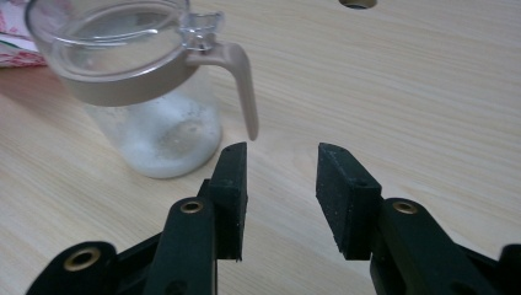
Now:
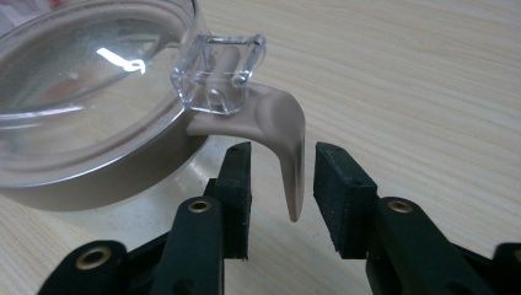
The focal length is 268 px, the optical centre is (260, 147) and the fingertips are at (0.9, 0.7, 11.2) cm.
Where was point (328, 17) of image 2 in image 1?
[282, 22]
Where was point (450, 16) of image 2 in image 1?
[369, 21]
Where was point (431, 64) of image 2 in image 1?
[355, 52]
